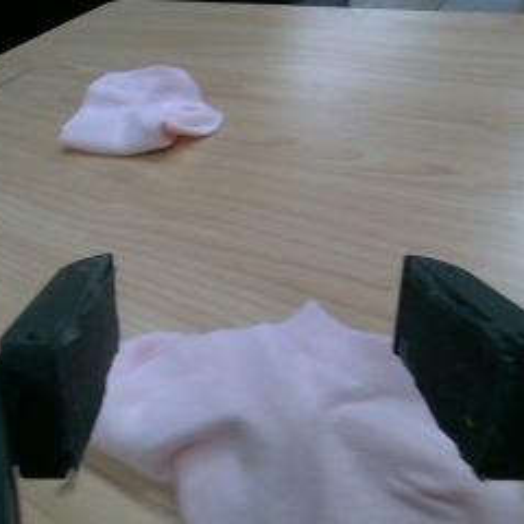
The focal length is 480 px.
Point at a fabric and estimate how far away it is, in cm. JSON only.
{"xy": [145, 108], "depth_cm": 31.5}
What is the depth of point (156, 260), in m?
0.230
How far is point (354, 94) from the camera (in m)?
0.326
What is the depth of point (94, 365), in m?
0.082
